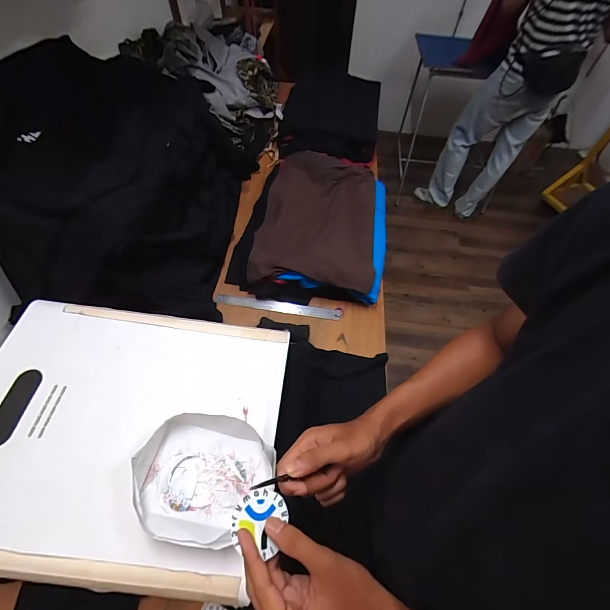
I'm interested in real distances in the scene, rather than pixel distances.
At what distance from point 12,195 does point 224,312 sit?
46.1cm

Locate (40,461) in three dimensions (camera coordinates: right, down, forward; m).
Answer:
(-0.396, 0.234, 0.487)

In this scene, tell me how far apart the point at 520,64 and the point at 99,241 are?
6.681 ft

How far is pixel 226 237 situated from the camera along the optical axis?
915mm

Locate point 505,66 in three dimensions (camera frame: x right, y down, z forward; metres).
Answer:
(1.014, -1.210, 1.650)

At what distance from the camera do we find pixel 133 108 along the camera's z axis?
2.381 feet

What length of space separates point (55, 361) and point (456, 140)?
2.23 meters

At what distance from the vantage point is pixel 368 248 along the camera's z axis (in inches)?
36.00

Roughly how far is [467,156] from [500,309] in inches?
40.80

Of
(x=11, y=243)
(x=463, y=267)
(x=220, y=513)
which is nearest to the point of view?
(x=220, y=513)

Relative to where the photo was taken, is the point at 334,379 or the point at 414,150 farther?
the point at 414,150

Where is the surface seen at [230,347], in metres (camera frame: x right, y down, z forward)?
(-0.140, 0.079, 0.610)

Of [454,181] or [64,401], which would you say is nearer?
[64,401]

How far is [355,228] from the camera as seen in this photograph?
968 millimetres

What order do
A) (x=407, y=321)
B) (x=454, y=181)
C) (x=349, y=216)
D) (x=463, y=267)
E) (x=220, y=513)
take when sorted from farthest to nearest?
(x=454, y=181)
(x=463, y=267)
(x=407, y=321)
(x=349, y=216)
(x=220, y=513)

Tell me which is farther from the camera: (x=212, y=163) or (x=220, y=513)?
(x=212, y=163)

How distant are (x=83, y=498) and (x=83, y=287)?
37.8 cm

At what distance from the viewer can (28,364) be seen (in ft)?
1.83

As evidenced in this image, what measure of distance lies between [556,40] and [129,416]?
2.13 m

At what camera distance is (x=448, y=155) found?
2.04 metres

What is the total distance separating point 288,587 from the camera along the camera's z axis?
0.30 metres

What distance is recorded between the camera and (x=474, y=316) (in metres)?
1.83

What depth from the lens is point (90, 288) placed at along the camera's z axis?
0.65 meters
